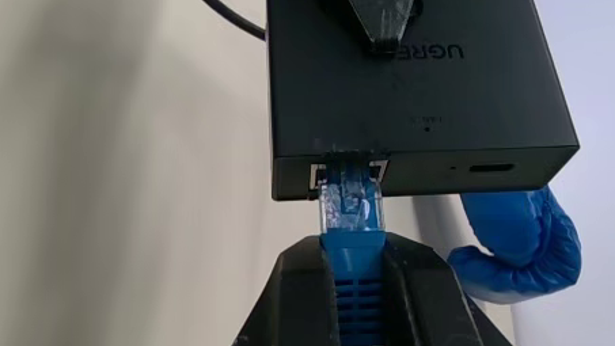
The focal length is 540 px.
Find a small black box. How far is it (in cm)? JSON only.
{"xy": [464, 114], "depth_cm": 10.6}
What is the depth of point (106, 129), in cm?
24.6
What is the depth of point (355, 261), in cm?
9.4
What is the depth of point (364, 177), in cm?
10.5
